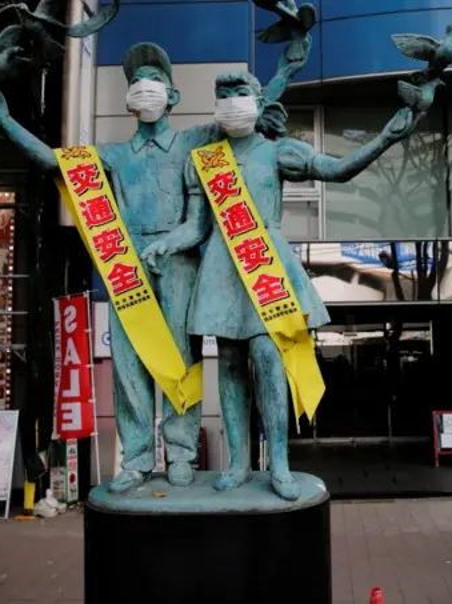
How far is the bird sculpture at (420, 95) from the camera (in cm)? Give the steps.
Endpoints: (397, 83), (443, 83)
Actual span ~ 22.7 cm
Apparent span = 443 - 397 = 46 px
Focal length ~ 680 px
Depth = focal length * actual span / apparent span = 680 * 22.7 / 46 = 335.6 cm
